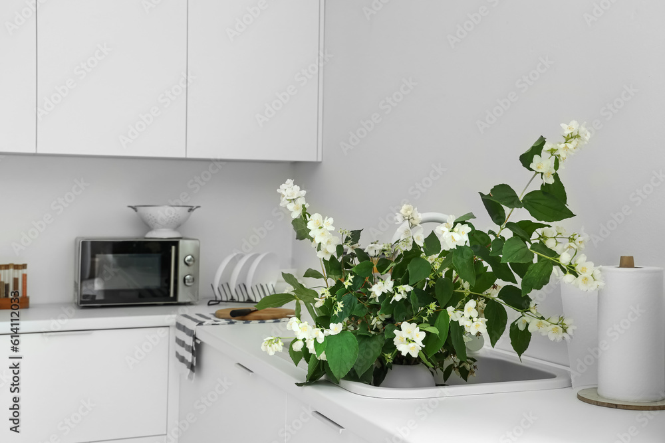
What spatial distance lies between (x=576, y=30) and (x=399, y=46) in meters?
0.73

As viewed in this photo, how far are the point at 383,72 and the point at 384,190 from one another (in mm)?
383

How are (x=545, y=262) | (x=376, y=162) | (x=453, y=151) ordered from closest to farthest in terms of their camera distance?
(x=545, y=262) < (x=453, y=151) < (x=376, y=162)

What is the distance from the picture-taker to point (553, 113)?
58.7 inches

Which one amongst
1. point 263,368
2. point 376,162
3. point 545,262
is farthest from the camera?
point 376,162

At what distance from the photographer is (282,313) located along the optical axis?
2.29m

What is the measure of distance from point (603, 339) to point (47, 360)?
5.60 ft

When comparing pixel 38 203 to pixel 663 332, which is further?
pixel 38 203

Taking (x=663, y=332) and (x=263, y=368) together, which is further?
(x=263, y=368)

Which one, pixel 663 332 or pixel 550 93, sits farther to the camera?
pixel 550 93

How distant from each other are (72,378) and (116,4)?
1277 mm

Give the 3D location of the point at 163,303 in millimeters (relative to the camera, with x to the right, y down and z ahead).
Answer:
(-626, 304, 2484)

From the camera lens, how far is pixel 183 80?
2.42m

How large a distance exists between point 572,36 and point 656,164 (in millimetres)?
364

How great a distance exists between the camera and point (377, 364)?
1.28m

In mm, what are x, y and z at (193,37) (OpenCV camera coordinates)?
(-507, -671, 2436)

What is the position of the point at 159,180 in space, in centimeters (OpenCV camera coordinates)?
(-70, -16, 271)

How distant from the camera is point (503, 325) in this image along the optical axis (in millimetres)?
1197

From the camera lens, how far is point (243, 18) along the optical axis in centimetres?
250

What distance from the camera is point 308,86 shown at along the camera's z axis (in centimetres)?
260

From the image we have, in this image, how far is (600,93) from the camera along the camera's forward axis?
1.37 metres

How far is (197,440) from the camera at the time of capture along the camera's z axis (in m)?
2.03

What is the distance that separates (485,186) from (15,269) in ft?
5.54
